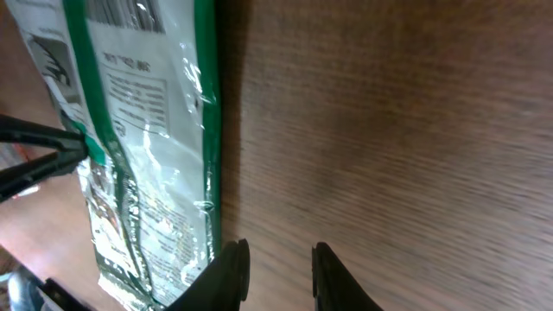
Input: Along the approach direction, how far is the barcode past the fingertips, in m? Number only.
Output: 0.040
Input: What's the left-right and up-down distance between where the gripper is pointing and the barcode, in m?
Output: left 0.051; up 0.075
